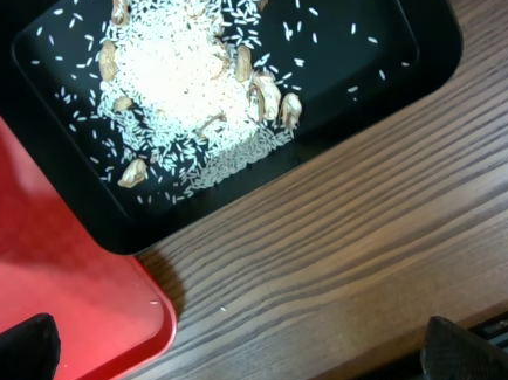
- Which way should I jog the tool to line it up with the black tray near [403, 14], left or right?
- To bring the tool in line with the black tray, nudge it right.
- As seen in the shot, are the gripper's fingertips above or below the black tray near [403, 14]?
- In the shot, the gripper's fingertips are below the black tray near [403, 14].
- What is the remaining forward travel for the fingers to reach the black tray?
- For the fingertips to be even with the black tray, the arm must advance 20.0 cm.
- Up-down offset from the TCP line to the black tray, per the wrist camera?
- Aligning the fingers with the black tray, as seen in the wrist camera, takes a vertical move of 7.6 cm up.
